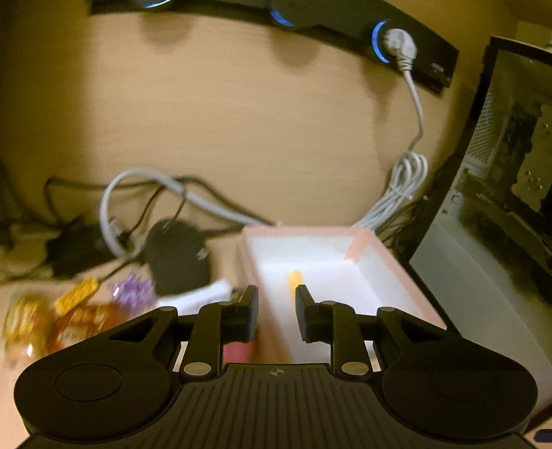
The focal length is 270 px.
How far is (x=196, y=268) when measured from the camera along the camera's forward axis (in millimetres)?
271

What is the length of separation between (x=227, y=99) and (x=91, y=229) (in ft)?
0.782

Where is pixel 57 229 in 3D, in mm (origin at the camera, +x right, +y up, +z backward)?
(-312, -6, -292)

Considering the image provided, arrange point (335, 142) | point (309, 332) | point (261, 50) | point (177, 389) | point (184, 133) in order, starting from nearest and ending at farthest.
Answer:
point (177, 389), point (309, 332), point (261, 50), point (184, 133), point (335, 142)

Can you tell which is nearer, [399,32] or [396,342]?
[396,342]

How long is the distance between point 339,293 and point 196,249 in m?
0.203

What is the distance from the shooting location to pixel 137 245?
1.067ft

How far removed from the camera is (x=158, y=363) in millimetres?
59

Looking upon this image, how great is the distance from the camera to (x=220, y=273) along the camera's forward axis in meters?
0.344

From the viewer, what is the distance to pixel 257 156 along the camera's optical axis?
34.0 centimetres

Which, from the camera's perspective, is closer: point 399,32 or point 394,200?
point 399,32

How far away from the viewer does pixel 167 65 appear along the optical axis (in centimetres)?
24.6

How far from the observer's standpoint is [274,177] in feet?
1.195

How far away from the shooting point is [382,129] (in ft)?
1.165

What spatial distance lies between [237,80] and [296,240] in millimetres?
212

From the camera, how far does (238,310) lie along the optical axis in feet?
0.327

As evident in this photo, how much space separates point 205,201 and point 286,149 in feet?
0.414

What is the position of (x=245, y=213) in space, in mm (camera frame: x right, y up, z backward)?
(-42, 16, -374)

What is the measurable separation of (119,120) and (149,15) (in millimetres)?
130

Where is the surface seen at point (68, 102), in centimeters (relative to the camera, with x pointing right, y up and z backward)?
(-25.1, 14.8, -22.8)

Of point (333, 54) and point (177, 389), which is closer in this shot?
point (177, 389)

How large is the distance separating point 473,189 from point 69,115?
0.572 m

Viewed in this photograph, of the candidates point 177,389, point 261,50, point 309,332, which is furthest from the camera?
point 261,50
